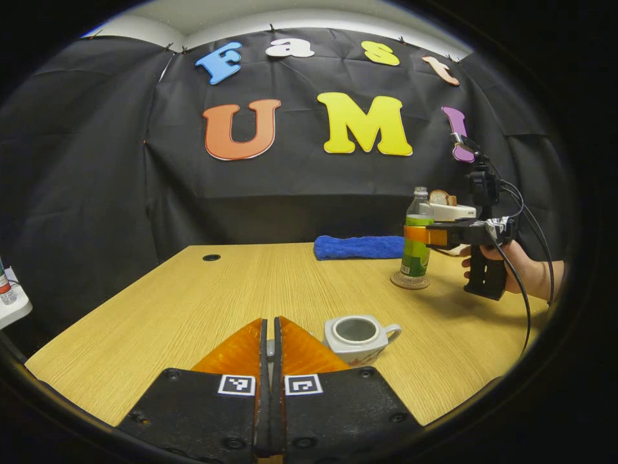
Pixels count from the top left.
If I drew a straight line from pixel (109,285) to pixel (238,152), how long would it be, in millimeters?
739 mm
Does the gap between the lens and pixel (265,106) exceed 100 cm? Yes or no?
no
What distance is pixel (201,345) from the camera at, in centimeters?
18.8 cm
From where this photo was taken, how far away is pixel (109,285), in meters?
0.443 m
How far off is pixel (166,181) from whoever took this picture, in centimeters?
64.7 cm
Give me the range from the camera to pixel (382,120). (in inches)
24.8 in
